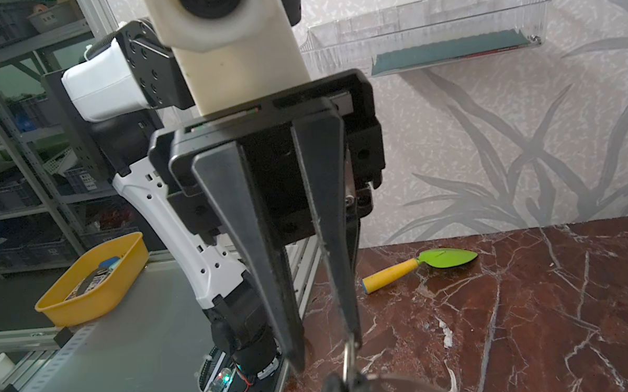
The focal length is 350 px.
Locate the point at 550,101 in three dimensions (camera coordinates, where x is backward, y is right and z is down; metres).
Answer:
(-0.587, 0.419, -0.156)

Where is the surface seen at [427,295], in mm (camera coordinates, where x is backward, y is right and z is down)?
(-578, 191, 154)

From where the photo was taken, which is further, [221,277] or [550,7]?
[550,7]

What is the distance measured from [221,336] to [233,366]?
0.415ft

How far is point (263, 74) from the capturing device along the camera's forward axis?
0.160 metres

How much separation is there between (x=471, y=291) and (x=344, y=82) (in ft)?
1.636

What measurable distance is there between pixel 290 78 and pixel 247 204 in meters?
0.064

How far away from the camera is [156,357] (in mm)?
652

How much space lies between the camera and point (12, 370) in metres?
0.748

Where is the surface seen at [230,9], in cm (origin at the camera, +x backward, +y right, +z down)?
(-10.7, -2.4, -5.2)

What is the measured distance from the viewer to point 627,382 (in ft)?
1.249

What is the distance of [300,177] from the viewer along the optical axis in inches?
6.65

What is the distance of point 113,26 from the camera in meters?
0.685

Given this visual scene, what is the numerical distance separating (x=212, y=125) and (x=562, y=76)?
0.642 m

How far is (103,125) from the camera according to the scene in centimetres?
42.1

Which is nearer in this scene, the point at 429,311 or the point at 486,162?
the point at 429,311

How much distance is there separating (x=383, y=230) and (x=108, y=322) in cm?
61.2

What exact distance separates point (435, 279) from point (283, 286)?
0.542 m

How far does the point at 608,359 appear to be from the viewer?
0.406 m

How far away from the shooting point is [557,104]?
58.7cm

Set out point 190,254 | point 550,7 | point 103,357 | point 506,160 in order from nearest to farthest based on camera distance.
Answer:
point 190,254 → point 550,7 → point 506,160 → point 103,357

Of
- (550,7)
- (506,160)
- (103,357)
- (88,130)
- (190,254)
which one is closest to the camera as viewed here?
(88,130)

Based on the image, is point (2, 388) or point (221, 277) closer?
point (221, 277)
